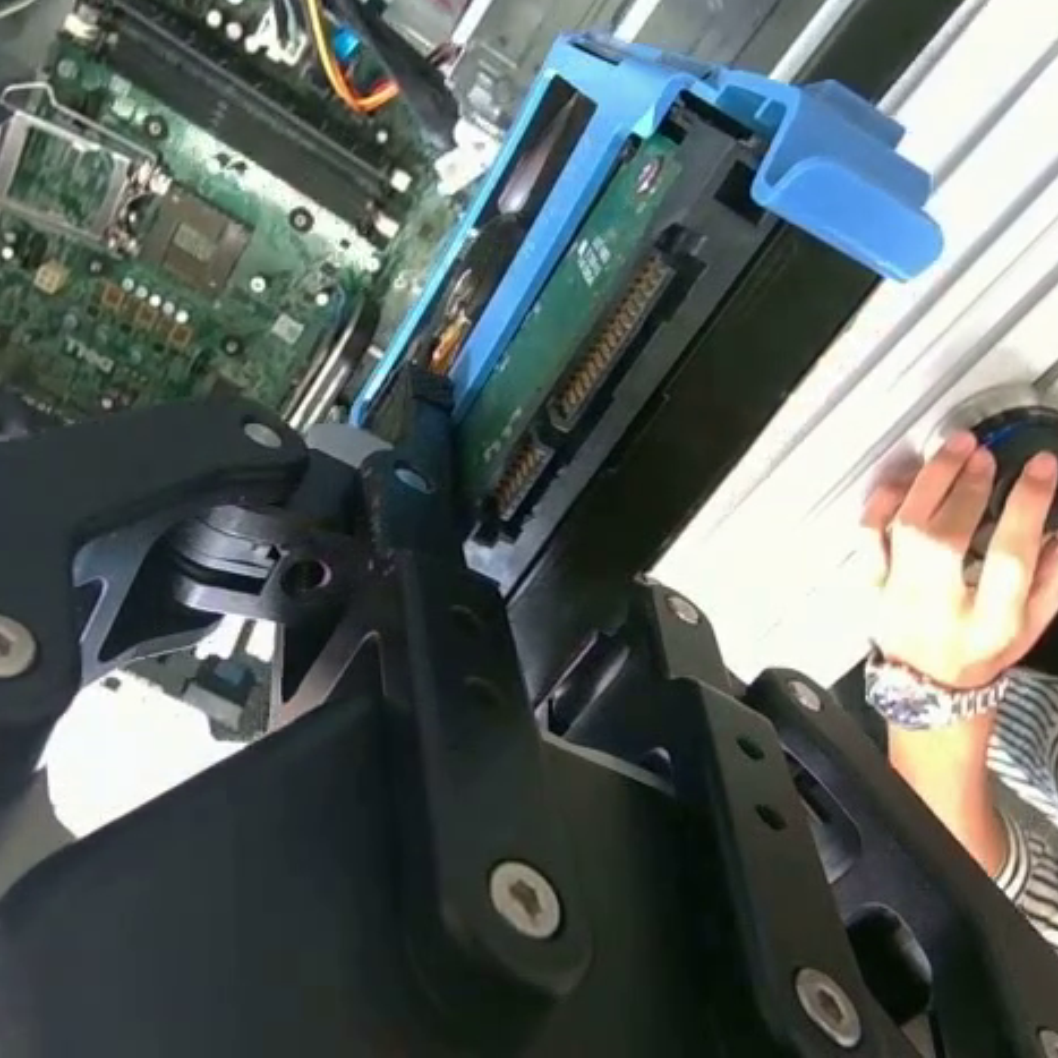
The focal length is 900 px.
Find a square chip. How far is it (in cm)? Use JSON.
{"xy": [195, 241], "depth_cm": 42.6}
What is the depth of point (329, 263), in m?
0.427
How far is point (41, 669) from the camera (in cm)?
6.8
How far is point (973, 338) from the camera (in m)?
0.447
